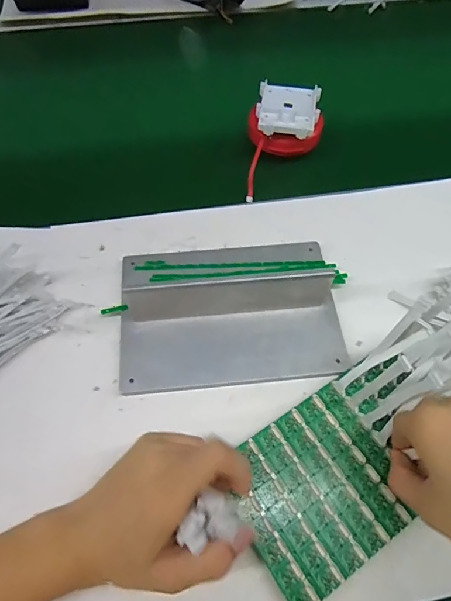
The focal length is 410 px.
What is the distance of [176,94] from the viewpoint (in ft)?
2.799

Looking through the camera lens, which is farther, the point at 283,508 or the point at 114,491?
the point at 283,508

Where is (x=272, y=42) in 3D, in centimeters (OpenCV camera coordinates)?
(8.5, -46.0, 72.8)

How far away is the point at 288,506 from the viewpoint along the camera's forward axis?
29.7 centimetres

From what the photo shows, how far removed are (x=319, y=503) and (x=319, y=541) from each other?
0.079ft

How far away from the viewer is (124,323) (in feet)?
1.197

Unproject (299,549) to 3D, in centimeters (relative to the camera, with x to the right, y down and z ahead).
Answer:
(5.2, 17.4, 28.4)

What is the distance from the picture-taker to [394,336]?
1.026ft

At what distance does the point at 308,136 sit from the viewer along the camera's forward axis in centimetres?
45.5

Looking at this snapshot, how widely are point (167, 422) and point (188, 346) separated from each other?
0.219ft

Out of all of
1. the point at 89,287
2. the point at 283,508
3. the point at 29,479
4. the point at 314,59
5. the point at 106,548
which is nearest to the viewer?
the point at 106,548

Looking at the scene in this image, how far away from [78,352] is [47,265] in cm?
10.2

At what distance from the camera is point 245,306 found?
366 millimetres

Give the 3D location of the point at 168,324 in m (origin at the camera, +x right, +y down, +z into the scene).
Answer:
(-0.050, 0.021, 0.362)

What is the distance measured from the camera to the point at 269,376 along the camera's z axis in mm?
354

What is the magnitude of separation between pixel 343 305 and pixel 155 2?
0.661 meters

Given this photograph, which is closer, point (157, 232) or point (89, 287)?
point (89, 287)

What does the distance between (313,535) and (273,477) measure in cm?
4.6

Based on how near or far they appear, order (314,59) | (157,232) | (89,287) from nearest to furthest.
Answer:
(89,287) < (157,232) < (314,59)

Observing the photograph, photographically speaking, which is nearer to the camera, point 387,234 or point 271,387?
point 271,387

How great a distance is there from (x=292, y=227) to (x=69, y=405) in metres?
0.274

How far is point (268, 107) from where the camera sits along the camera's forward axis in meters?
0.462

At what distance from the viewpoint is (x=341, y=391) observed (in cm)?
33.5
